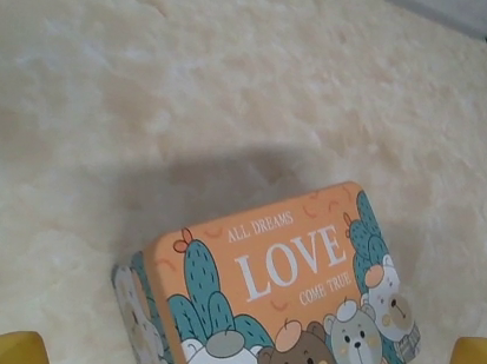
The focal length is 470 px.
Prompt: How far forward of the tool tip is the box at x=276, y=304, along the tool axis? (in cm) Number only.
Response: 13.9

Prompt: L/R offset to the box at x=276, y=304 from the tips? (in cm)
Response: right 1.6

